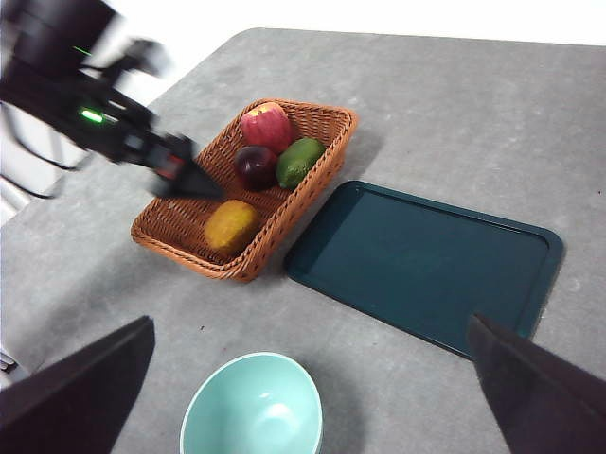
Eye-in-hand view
For the hand to aim right at the bowl at (258, 406), up or down according to its camera? Reply in plain English.

Going by the hand-eye camera, the hand must shift toward the bowl at (258, 406) down.

Relative to the gripper, how far over to the left or right is the bowl at (258, 406) in centimeters? Reply in plain English.

The TCP must translate sideways to align with the bowl at (258, 406), by 5 cm to the left.

How far in front of the end effector tip, along its axis, is the green fruit at (301, 155) in centimeters? Reply in plain English.

The along-axis distance from the fingertips to the green fruit at (301, 155) works out to 43 cm.

How close are the fingertips to the dark purple fruit at (256, 161), distance-wise in centimeters? Reply in plain English.

From the end effector fingertips to the dark purple fruit at (256, 161) it is 44 cm.

sideways offset the green fruit at (301, 155) vs gripper
Measure in centimeters. Reply in plain English.

Taken left-right from the claw, the green fruit at (301, 155) is located 1 cm to the left.

